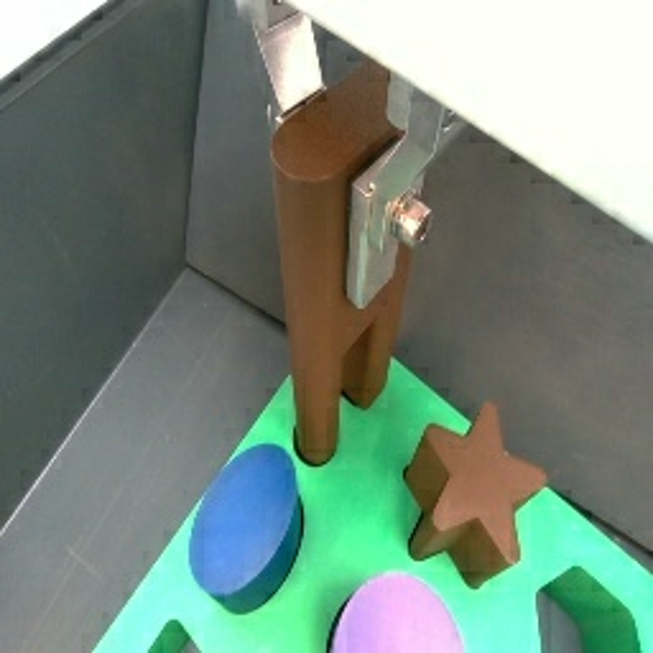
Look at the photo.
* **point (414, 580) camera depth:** 15.5 cm.
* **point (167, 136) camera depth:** 30.9 cm.
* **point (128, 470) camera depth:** 27.2 cm.
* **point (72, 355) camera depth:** 27.6 cm.
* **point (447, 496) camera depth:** 16.9 cm.
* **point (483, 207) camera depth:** 25.7 cm.
